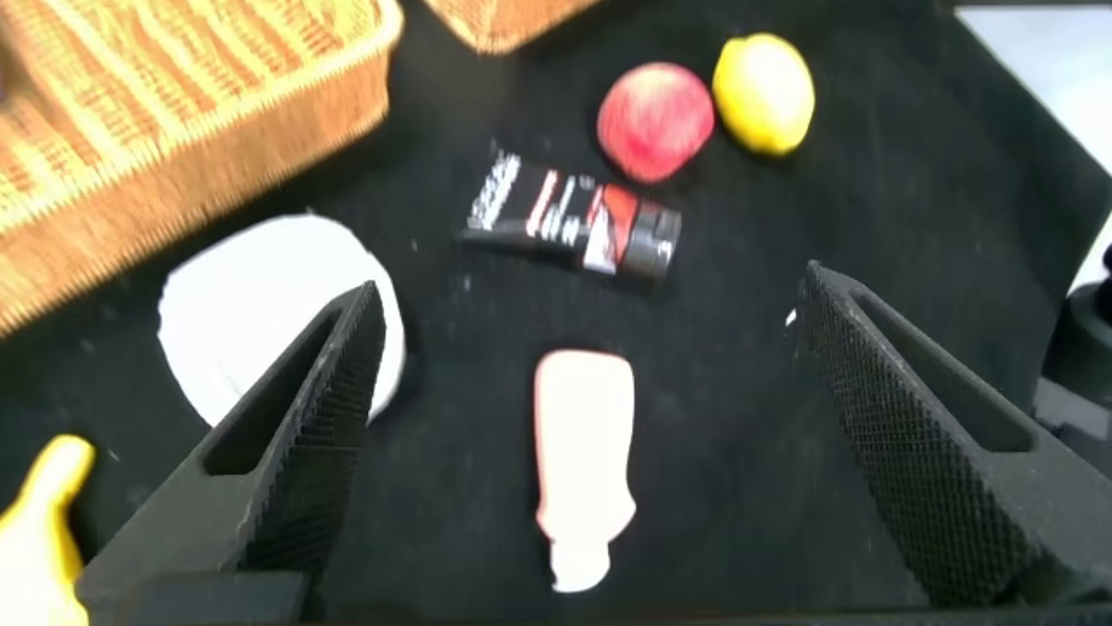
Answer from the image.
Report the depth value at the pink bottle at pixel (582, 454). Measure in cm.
That's 28.0 cm.
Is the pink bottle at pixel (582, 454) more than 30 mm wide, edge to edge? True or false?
true
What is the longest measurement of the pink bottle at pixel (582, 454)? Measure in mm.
It's 115 mm long.
